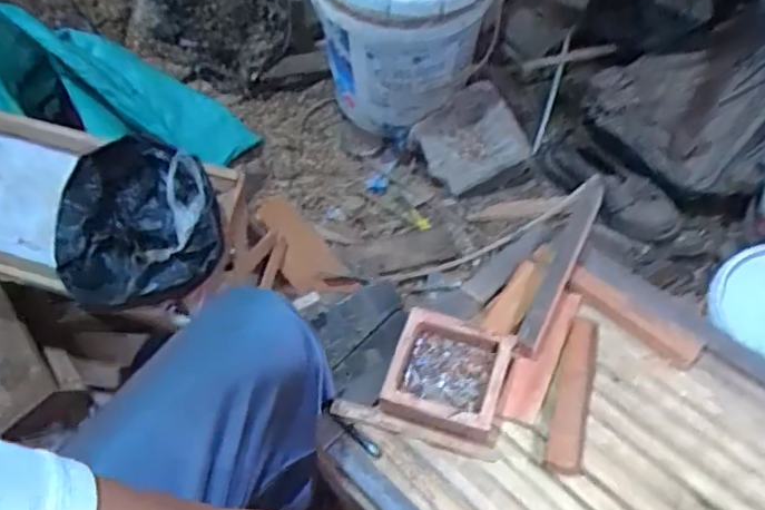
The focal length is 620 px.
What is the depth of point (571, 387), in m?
0.53
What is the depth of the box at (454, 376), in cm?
55.2
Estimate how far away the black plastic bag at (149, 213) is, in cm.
73.2
